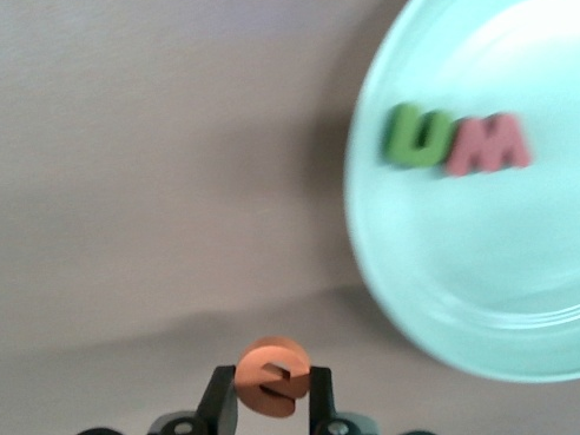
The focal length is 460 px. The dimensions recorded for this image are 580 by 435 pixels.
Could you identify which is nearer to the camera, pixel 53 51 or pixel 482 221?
pixel 53 51

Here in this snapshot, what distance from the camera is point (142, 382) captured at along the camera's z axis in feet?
0.71

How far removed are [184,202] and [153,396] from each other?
0.326 ft

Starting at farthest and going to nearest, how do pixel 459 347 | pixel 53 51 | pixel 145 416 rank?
pixel 145 416 > pixel 459 347 > pixel 53 51

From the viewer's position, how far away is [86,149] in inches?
7.35

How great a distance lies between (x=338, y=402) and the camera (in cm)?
22.9

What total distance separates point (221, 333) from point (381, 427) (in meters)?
0.10

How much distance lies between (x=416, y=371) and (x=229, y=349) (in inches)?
3.74

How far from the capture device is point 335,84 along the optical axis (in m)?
0.19

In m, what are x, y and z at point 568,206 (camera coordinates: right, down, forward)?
(0.128, -0.005, 0.204)

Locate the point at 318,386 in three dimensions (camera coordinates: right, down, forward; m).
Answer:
(0.009, 0.053, 0.141)

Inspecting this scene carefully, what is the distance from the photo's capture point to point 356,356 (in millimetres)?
222

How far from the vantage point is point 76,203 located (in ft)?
0.63

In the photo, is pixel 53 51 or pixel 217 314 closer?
pixel 53 51

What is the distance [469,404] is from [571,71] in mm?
169

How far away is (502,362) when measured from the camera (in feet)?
0.67

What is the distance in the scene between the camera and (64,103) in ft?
0.59
